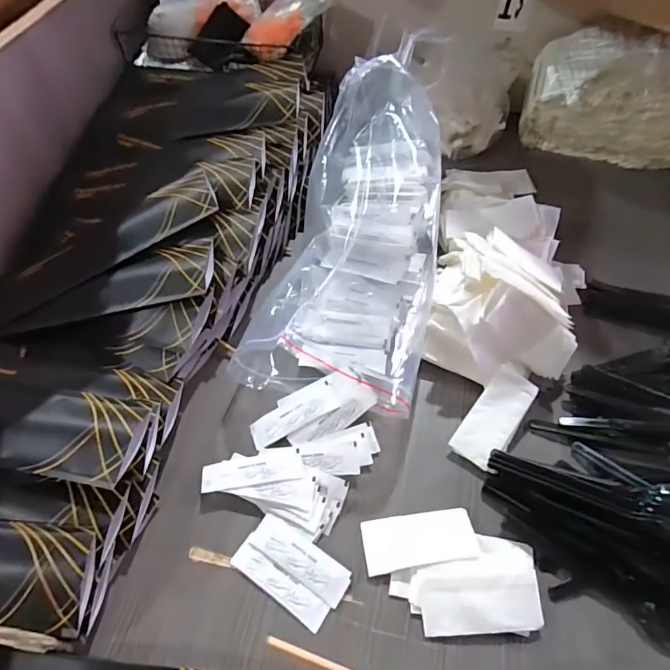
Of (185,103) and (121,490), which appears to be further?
(185,103)

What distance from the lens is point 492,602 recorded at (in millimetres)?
383

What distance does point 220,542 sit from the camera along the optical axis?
0.420 metres

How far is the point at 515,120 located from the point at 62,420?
2.425 ft

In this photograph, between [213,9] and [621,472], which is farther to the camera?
[213,9]

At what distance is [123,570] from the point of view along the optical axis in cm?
40.7

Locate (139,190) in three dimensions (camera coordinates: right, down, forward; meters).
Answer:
(-0.227, -0.168, 0.549)

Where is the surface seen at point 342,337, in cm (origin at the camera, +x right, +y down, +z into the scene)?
(0.8, 0.2, 51.2)

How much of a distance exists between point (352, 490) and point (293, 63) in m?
0.551

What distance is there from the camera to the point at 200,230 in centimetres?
52.6

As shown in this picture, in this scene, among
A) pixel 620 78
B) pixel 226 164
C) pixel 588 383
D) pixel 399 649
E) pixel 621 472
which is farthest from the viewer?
pixel 620 78

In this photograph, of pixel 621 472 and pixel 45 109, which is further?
pixel 45 109

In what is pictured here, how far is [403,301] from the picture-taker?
0.513 metres

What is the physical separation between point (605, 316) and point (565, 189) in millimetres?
220

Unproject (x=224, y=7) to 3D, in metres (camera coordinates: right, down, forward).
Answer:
(-0.157, -0.463, 0.669)

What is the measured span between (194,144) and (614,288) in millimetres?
542

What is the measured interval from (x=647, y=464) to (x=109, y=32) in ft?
2.789

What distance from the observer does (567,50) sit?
654 millimetres

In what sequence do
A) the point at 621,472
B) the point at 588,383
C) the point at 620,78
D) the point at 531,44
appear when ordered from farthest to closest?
1. the point at 531,44
2. the point at 620,78
3. the point at 588,383
4. the point at 621,472

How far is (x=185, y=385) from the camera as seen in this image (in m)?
0.495

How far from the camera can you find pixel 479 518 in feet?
1.412

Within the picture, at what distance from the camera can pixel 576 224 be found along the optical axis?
2.156ft

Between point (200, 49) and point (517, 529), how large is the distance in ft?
2.418
